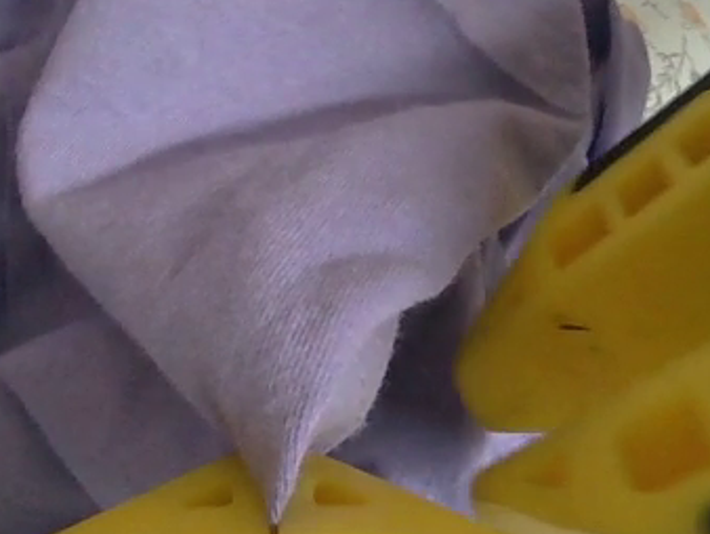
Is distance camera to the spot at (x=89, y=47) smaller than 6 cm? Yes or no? No
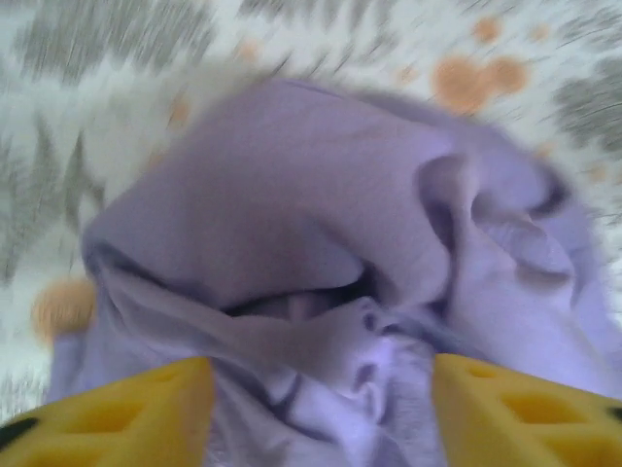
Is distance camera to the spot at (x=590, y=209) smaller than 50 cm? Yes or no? Yes
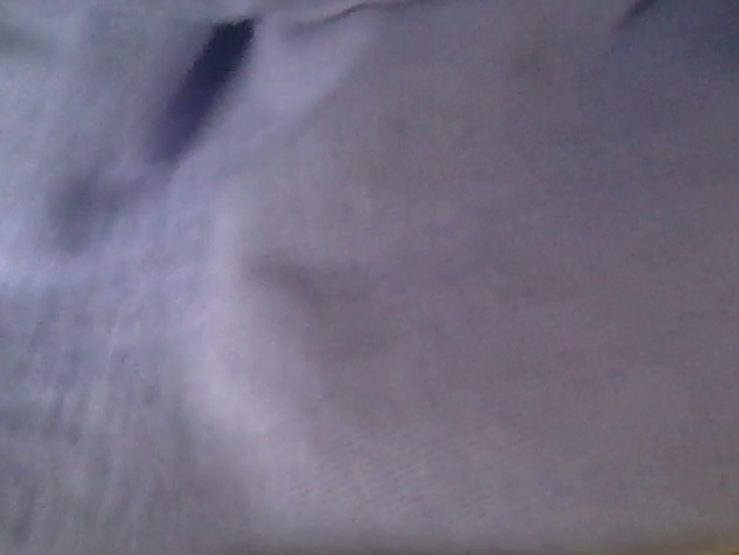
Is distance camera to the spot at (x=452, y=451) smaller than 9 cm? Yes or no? Yes
